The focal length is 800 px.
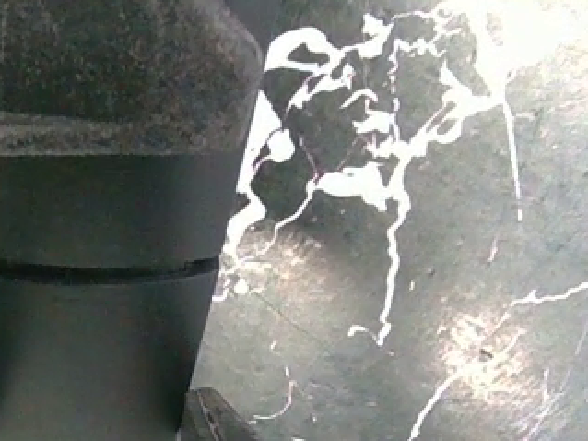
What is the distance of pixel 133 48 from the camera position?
77 mm

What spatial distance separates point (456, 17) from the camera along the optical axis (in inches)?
8.53

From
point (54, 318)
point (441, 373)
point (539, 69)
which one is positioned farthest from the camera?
point (441, 373)

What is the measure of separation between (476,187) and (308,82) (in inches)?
2.05

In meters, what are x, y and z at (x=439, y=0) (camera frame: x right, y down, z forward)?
(0.034, -0.053, 0.216)

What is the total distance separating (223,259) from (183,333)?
11.0 cm

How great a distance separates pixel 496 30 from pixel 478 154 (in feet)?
0.10

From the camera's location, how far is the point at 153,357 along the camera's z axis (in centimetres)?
12.7

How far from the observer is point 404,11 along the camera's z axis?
21.7 cm

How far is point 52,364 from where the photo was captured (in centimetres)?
12.0

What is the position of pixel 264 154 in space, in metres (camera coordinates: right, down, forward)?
(-0.009, -0.018, 0.230)

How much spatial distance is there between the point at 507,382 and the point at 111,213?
16.5 cm

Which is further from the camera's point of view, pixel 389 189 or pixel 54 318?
pixel 389 189

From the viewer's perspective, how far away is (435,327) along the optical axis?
0.24 meters

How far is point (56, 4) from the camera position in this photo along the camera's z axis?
0.07 m

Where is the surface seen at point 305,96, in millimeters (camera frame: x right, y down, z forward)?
(2, -33, 225)

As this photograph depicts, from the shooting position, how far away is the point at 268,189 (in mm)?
232

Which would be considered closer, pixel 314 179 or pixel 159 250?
pixel 159 250

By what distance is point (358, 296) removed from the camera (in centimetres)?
23.8

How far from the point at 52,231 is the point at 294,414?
15.8 centimetres

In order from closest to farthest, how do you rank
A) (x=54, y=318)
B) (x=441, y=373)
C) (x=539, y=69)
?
1. (x=54, y=318)
2. (x=539, y=69)
3. (x=441, y=373)
